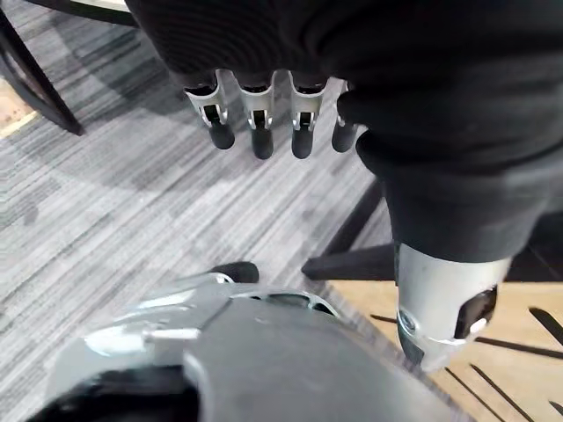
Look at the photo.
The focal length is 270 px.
distance camera to the spot at pixel (x=48, y=345) (centimeters) = 43.9
the spot at pixel (x=201, y=201) distance from lens (centimeters) = 56.0
the spot at pixel (x=551, y=361) range from camera (centimeters) = 23.8
spatial distance the spot at pixel (x=303, y=273) to the spot at pixel (x=48, y=345) (centimeters) = 46.5
distance camera to the spot at pixel (x=244, y=54) (centimeters) = 8.2
depth to the spot at pixel (x=361, y=185) (centimeters) = 68.6
depth offset the spot at pixel (x=303, y=273) relative to the spot at pixel (x=391, y=398) (centimeters) = 47.4
